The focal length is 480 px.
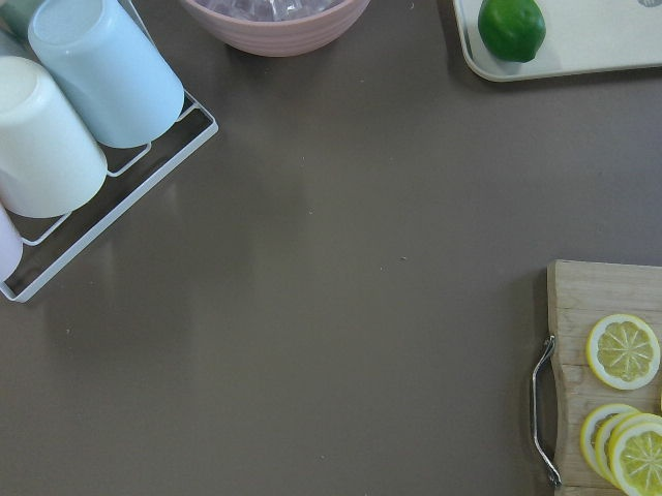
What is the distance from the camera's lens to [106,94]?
11.82 inches

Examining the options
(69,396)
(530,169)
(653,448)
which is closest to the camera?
(653,448)

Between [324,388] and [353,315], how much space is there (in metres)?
0.062

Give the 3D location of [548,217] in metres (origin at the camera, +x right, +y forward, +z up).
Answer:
(0.190, 0.421, 0.029)

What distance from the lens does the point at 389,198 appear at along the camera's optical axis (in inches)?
16.61

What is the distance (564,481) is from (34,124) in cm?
43.1

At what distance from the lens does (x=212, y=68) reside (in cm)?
44.9

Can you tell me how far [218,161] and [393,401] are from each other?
253 mm

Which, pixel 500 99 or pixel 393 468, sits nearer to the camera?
pixel 393 468

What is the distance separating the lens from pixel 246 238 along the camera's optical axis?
16.20 inches

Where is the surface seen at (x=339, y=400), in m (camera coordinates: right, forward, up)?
(0.007, 0.381, -0.119)

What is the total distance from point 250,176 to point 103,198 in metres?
0.127

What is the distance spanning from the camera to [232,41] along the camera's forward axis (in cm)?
39.2

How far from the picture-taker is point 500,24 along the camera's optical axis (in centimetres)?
41.7

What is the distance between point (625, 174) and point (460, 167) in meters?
0.149

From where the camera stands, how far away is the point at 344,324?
1.298 ft

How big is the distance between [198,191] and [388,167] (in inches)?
6.65

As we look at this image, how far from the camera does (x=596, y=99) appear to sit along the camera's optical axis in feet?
1.473

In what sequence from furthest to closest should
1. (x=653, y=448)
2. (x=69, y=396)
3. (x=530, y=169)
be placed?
(x=530, y=169), (x=69, y=396), (x=653, y=448)

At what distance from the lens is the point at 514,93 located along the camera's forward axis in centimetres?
44.9

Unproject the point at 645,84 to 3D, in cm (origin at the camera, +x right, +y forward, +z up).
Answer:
(29.8, 45.4, 15.8)

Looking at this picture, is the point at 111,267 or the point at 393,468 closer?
the point at 393,468

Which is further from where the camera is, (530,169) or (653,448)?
(530,169)
